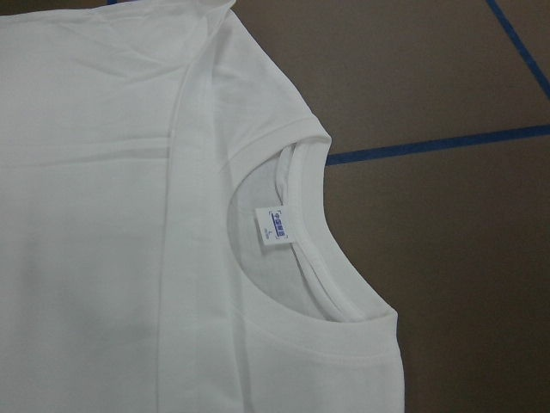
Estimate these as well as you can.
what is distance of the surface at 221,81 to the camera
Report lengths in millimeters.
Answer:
362 mm
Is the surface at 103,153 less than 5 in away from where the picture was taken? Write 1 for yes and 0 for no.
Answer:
0
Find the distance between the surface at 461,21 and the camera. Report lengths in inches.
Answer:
16.2 in
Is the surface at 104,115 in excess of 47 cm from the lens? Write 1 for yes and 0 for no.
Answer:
0
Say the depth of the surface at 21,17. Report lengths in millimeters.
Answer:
396 mm
